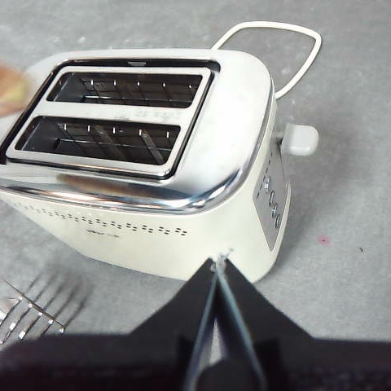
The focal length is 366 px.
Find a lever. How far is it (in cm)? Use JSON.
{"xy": [299, 139], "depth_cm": 30.7}
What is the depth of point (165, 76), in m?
0.311
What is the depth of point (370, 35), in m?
0.536
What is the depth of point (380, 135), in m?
0.445
